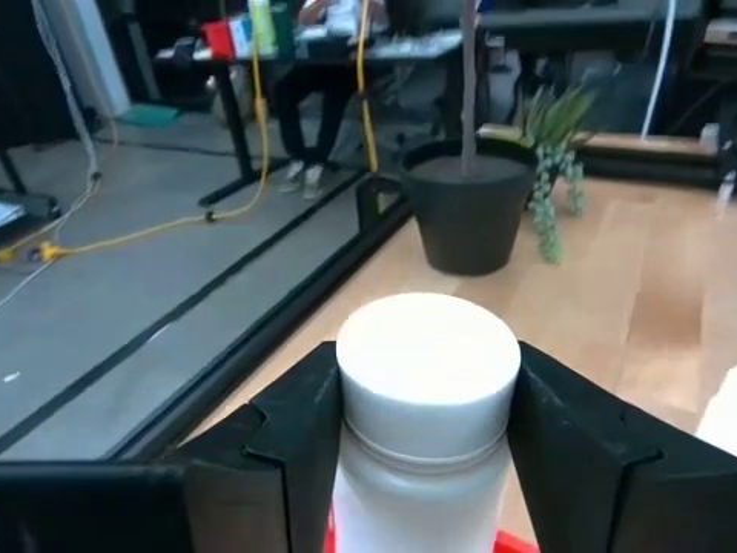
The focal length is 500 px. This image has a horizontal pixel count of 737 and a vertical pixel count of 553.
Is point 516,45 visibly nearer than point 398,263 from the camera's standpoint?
No

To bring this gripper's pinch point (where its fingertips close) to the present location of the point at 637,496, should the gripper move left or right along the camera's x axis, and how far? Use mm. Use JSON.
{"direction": "right", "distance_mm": 23}

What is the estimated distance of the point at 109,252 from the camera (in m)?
2.408

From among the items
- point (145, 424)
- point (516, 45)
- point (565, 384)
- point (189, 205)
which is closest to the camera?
point (565, 384)

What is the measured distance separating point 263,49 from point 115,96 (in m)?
2.762

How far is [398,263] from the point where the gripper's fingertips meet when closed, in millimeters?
370

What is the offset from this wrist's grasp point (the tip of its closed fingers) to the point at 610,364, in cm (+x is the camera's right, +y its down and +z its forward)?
(15.5, 4.1, 22.9)

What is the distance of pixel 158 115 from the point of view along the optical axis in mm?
4169

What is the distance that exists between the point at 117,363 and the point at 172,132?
2830 millimetres

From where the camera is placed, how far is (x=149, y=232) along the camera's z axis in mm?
2539

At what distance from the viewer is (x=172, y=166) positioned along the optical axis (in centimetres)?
333.6

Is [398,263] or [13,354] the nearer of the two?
[398,263]

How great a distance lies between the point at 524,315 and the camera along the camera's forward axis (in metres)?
0.393

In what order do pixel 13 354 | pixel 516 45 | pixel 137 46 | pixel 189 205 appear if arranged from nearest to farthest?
pixel 516 45, pixel 13 354, pixel 189 205, pixel 137 46

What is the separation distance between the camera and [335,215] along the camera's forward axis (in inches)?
97.07

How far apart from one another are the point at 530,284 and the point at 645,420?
0.371 meters

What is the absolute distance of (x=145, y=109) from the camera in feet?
13.815

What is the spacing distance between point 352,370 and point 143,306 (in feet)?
6.865

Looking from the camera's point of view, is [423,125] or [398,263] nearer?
[398,263]

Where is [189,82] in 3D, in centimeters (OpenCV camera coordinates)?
(-146.1, -158.8, 409.2)

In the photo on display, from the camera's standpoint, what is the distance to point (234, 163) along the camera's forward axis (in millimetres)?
3258

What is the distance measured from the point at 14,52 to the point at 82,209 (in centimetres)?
147.1

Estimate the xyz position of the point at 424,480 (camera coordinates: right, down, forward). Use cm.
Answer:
(1.0, 3.7, 9.0)

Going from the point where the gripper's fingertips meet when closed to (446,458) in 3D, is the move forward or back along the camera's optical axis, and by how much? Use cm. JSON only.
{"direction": "back", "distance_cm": 2.2}

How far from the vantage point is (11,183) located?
3256mm

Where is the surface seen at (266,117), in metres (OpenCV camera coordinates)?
(-0.659, -1.027, 3.237)

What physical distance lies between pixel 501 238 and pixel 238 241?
6.738ft
